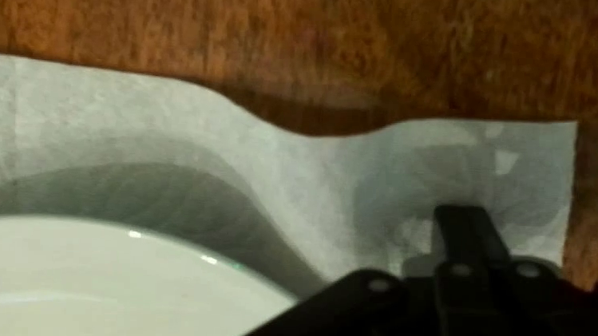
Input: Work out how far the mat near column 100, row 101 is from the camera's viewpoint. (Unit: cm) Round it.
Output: 17 centimeters
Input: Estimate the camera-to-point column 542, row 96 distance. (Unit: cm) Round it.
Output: 16 centimeters
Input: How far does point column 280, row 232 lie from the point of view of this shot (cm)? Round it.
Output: 17 centimeters
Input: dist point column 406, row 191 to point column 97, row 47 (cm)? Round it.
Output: 10 centimeters
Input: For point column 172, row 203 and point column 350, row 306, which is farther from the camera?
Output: point column 172, row 203
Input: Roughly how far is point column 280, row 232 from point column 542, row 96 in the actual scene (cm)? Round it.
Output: 8 centimeters
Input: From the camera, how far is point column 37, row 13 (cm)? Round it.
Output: 17 centimeters
